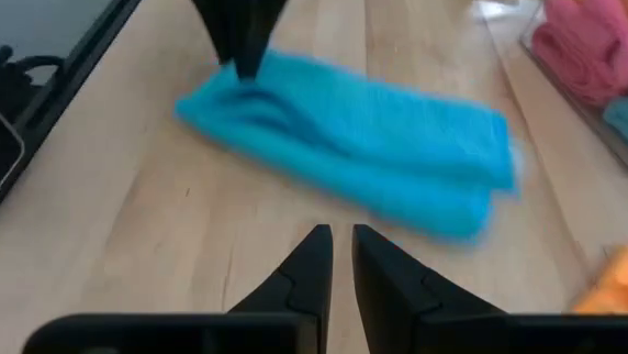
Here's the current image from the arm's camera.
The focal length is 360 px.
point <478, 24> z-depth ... 0.380 metres
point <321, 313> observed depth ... 0.061 metres
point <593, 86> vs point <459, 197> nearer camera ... point <459, 197>
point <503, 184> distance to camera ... 0.224 metres
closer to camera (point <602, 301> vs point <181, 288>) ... point <181, 288>
